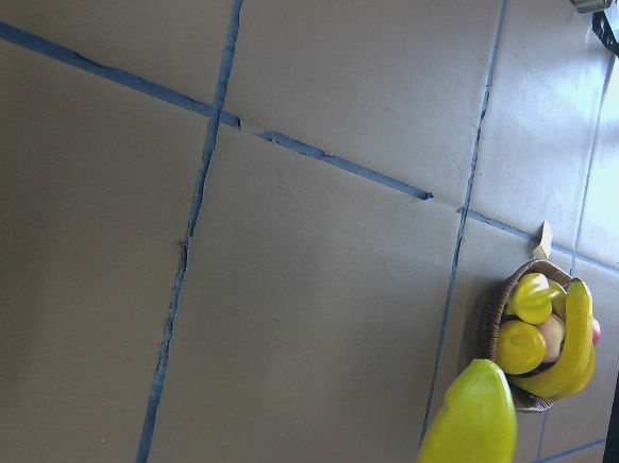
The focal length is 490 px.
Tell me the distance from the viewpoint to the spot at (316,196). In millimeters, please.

Its depth is about 486 millimeters.

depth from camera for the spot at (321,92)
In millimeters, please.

The depth is 480 millimeters.

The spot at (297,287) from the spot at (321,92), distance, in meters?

My estimate is 0.190 meters.

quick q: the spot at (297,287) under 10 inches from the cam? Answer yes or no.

no

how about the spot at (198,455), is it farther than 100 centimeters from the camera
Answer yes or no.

no

